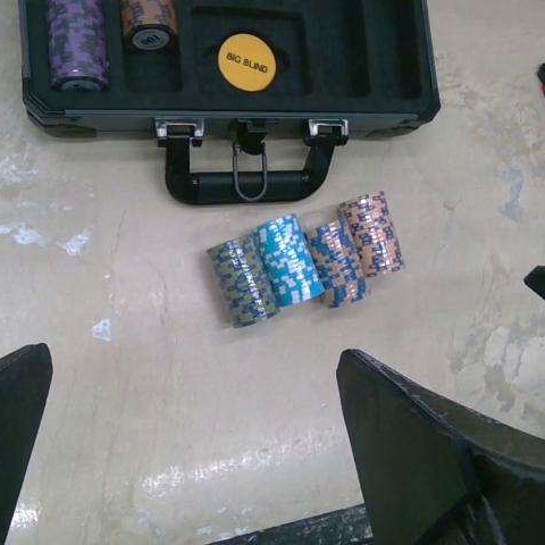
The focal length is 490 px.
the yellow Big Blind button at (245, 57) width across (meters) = 0.05
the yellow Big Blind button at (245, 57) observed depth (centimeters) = 39
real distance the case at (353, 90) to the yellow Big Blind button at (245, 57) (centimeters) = 10
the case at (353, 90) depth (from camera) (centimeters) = 41
